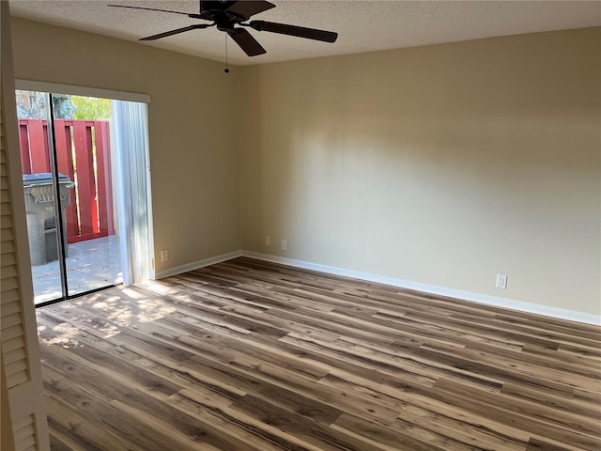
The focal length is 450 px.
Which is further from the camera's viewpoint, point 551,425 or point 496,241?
point 496,241

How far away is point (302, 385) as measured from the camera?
2914mm

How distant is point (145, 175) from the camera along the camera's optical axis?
4.81m

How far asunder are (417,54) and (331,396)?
339 centimetres

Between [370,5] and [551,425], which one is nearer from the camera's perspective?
[551,425]

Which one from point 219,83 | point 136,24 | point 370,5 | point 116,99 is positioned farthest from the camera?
point 219,83

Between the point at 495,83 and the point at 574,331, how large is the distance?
7.53ft

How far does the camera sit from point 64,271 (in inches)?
172

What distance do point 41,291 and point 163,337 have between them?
1572mm

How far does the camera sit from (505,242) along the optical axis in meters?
4.23

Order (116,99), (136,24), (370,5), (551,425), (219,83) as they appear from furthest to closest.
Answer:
1. (219,83)
2. (116,99)
3. (136,24)
4. (370,5)
5. (551,425)

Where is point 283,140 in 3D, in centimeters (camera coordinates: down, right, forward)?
(-105, -22, 554)

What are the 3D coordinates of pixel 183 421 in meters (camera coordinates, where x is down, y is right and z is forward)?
(1.11, -0.66, 2.53)

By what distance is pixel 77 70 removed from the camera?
159 inches

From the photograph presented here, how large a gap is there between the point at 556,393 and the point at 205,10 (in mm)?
3108

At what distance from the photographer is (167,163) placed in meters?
4.99

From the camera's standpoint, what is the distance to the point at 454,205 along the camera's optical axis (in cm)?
445

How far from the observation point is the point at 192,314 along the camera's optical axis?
4.07 metres

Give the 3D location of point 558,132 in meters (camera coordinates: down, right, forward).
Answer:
(-0.81, 2.24, 3.88)

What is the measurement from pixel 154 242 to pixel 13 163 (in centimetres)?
394

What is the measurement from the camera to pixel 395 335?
3.67 metres

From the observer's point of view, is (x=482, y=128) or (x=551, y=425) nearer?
(x=551, y=425)

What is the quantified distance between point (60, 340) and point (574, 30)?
16.0ft
